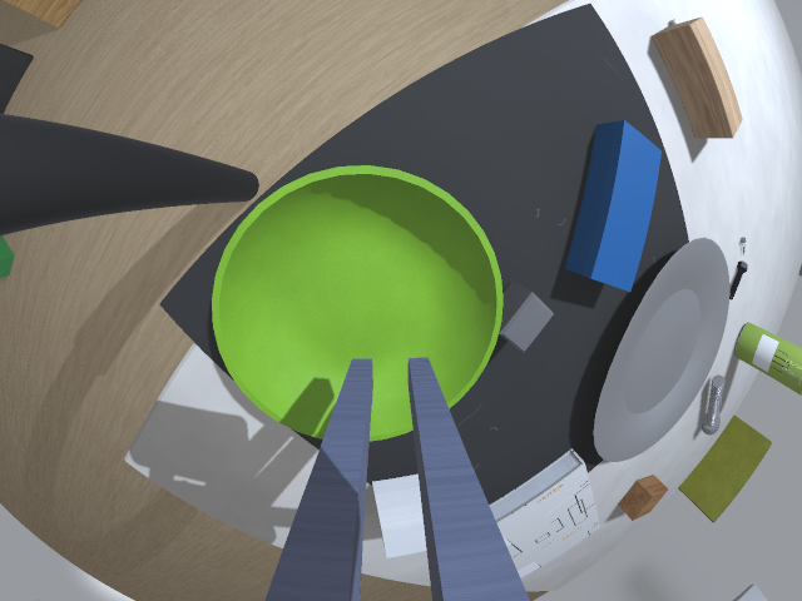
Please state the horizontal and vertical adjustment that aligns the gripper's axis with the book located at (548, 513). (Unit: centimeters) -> right 13.3 and down 18.0
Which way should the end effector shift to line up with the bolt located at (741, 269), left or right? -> right
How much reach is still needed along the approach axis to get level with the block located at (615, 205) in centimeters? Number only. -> 3.4
